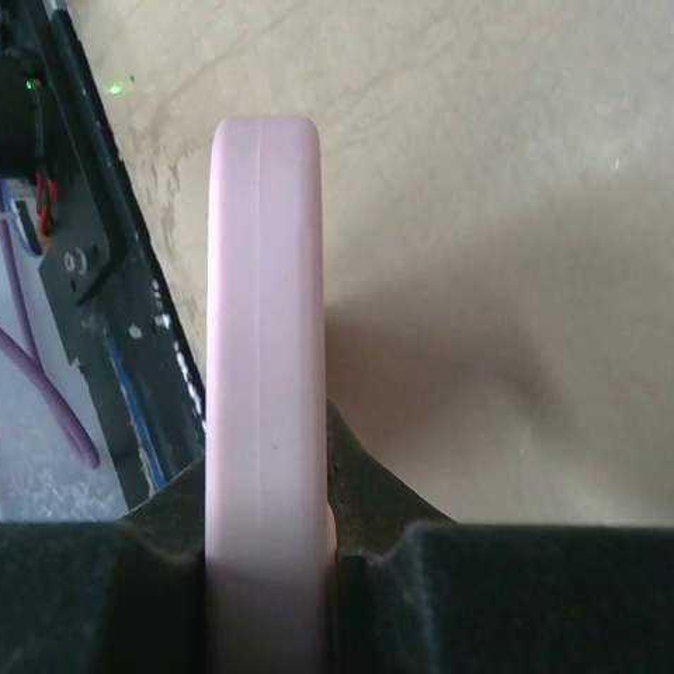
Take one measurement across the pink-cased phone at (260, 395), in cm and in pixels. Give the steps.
Physical size ≈ 1.2 cm
Endpoints: (207, 395), (325, 395)
Size in pixels = 325 - 207 = 118 px
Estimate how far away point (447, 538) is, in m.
0.035
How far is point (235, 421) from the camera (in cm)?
5.8
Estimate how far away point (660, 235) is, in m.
0.119
